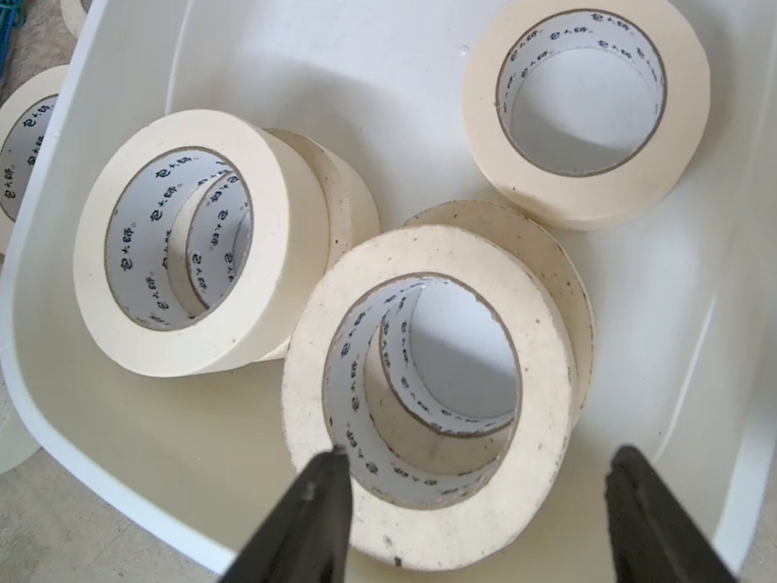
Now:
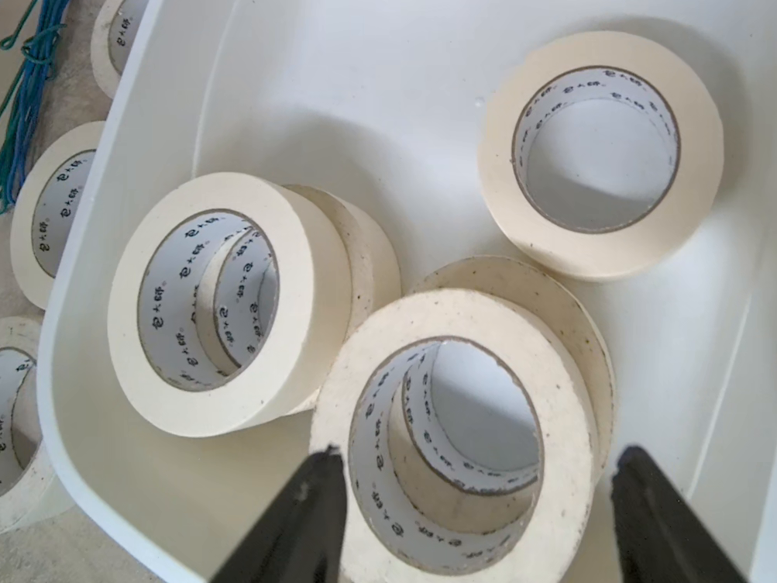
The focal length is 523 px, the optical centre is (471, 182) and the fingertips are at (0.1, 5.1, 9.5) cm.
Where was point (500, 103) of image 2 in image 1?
[485, 48]
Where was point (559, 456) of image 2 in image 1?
[537, 390]
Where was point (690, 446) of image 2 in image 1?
[668, 391]
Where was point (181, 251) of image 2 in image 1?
[152, 192]
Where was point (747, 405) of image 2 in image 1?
[724, 355]
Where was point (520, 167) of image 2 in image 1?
[505, 112]
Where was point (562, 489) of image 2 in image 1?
[539, 422]
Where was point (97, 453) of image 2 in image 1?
[65, 399]
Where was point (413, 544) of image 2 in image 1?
[387, 481]
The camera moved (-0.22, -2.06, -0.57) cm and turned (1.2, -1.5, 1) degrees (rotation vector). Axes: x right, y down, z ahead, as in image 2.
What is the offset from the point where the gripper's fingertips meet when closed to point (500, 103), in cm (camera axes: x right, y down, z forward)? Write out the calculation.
In image 1: (485, 48)
Lens distortion: small, but non-square pixels can throw off triangulation
Depth ~ 27.3 cm
Right of the camera ~ 1.6 cm
Down from the camera ~ -3.8 cm
Offset = (right, down, depth) - fingertips = (1.6, -3.8, 27.3) - (0.1, 5.1, 9.5) = (1.5, -8.9, 17.8) cm
If I closed now, would that point be between the fingertips? no
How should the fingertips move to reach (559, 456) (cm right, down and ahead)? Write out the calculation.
In image 1: (537, 390)
Lens distortion: small, but non-square pixels can throw off triangulation
Depth ~ 19.5 cm
Right of the camera ~ 3.3 cm
Down from the camera ~ 9.6 cm
Offset = (right, down, depth) - fingertips = (3.3, 9.6, 19.5) - (0.1, 5.1, 9.5) = (3.2, 4.5, 10.0) cm
If I closed now, would that point be between the fingertips? no
